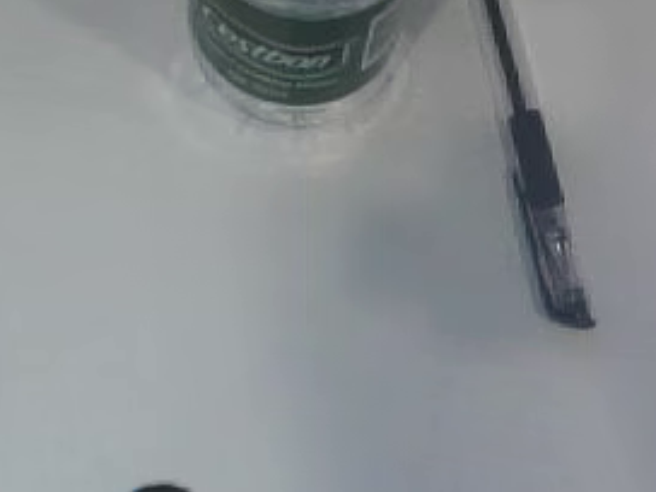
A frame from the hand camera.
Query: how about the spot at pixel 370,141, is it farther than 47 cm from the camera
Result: Nope
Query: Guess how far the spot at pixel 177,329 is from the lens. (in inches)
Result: 13.2 in
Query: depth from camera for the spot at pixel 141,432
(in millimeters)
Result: 327 mm
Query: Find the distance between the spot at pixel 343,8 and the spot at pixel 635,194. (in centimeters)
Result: 12.7 cm
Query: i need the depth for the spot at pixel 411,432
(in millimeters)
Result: 332 mm
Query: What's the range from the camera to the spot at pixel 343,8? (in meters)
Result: 0.278 m
